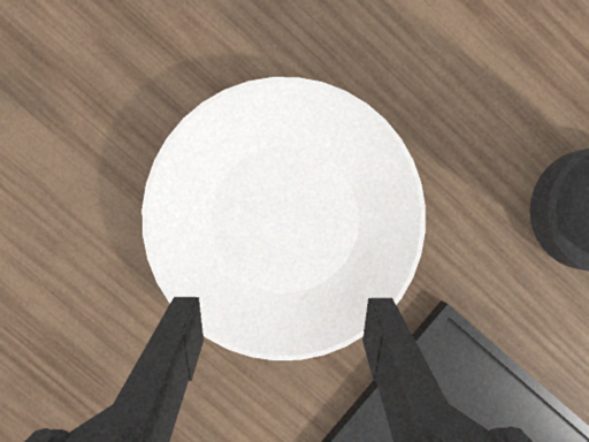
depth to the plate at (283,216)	0.241 m
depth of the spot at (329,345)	0.225 m
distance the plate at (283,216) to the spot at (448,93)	0.149 m
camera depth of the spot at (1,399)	0.239 m
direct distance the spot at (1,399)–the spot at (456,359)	0.324 m
